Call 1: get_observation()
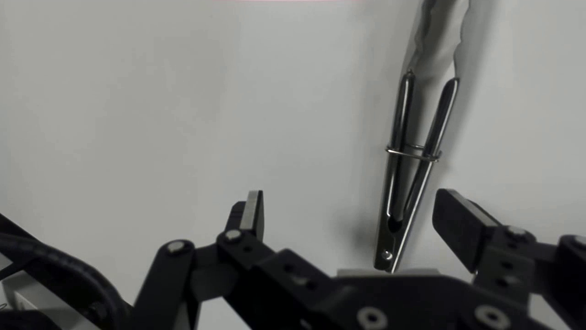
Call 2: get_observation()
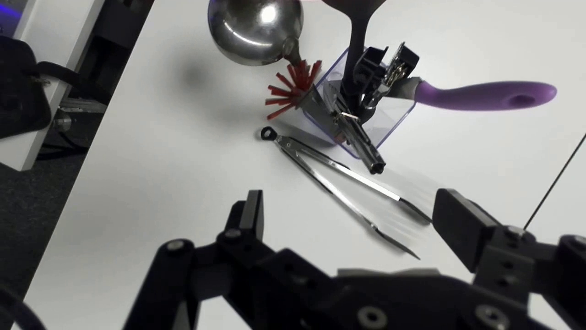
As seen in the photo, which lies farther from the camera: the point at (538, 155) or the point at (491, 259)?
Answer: The point at (538, 155).
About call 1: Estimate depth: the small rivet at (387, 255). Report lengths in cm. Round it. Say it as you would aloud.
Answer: Twenty centimetres.
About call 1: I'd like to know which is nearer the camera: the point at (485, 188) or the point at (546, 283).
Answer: The point at (546, 283).
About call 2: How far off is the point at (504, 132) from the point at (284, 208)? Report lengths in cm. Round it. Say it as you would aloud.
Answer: Forty centimetres.
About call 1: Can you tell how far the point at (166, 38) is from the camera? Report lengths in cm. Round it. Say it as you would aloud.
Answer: Twenty-three centimetres.
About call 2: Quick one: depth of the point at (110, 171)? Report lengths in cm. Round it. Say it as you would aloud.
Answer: Fifty-four centimetres.
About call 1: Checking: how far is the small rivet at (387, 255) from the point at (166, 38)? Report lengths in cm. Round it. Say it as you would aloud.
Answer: Twenty-two centimetres.
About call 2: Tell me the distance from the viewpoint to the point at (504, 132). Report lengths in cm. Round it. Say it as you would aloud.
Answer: Fifty-four centimetres.
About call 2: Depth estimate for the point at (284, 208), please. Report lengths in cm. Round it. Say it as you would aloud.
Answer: Fifty-six centimetres.
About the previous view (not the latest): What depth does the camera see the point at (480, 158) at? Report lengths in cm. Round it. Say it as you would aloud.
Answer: Eighteen centimetres.
